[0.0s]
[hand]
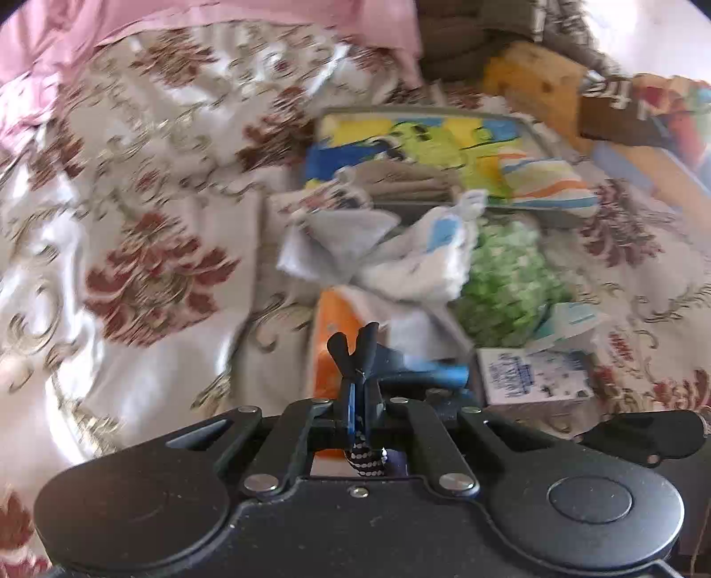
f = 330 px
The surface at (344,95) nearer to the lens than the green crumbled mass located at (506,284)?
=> Nope
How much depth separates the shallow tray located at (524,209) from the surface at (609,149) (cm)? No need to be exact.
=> About 9 cm
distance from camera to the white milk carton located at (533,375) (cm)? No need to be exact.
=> About 24 cm
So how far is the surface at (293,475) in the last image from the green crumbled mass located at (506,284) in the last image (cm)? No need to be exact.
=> About 25 cm
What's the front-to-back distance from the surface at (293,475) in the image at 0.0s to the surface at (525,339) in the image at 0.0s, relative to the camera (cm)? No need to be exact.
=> About 20 cm
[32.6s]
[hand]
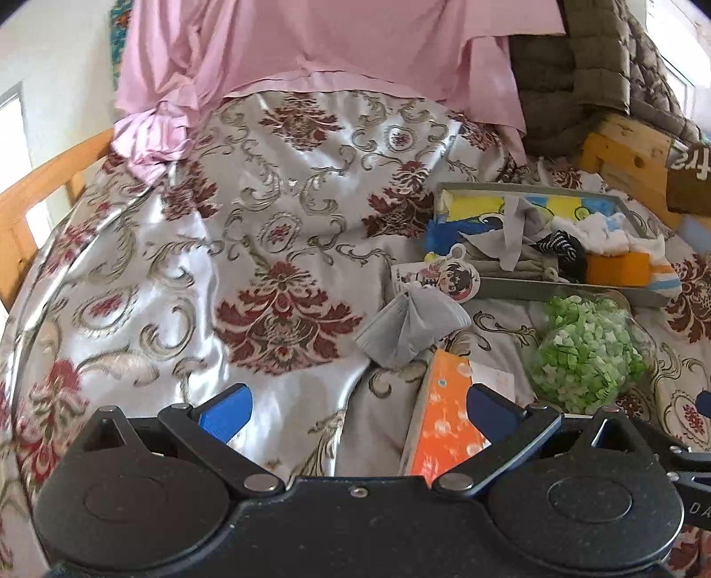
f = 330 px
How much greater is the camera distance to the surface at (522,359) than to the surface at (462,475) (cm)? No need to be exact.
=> About 25 cm
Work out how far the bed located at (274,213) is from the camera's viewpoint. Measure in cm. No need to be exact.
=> About 47 cm
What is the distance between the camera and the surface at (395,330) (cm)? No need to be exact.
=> About 32 cm
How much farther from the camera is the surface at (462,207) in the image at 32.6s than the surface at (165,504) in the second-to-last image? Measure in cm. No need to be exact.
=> 48 cm
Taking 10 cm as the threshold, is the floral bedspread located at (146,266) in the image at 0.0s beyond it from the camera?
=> Yep
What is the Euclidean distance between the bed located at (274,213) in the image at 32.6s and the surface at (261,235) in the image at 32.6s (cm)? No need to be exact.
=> About 4 cm
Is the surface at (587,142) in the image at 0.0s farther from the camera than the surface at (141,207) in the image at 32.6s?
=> Yep
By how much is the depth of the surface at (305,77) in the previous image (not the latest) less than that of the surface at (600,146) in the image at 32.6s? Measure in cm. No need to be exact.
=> 11 cm
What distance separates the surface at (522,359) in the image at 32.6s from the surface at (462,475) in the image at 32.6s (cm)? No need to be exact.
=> About 29 cm
